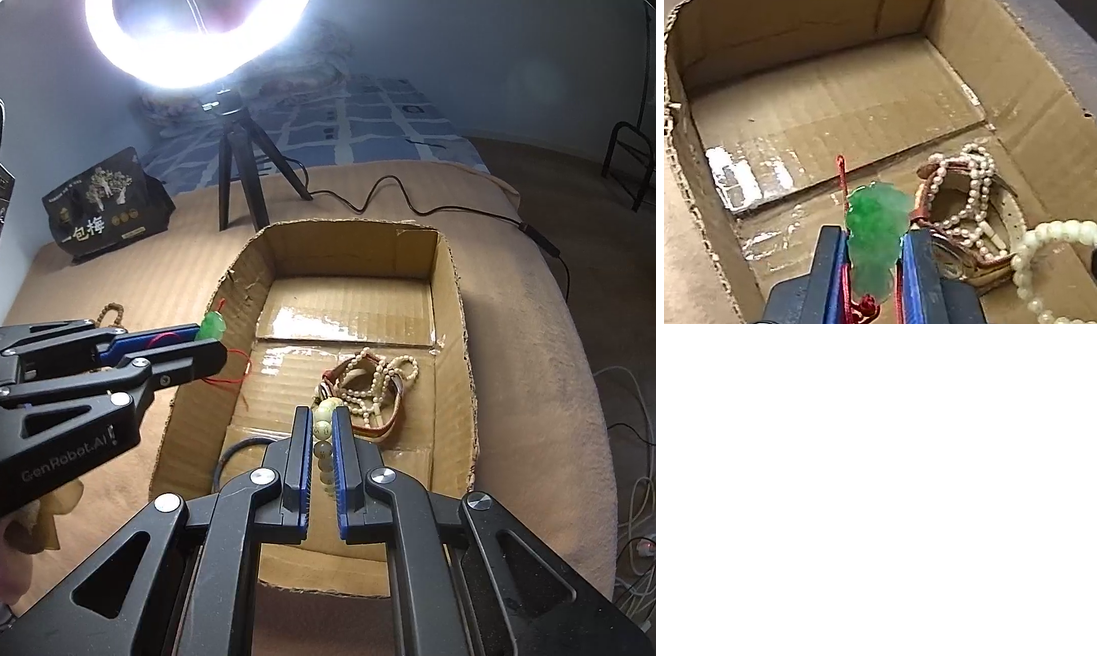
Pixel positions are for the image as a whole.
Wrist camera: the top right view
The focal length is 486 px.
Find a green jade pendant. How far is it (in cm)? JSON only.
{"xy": [878, 226], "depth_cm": 11.7}
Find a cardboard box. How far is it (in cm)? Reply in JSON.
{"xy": [807, 25], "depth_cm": 26.1}
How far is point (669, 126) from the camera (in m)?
0.171
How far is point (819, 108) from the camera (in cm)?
25.8
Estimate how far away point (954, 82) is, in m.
0.288
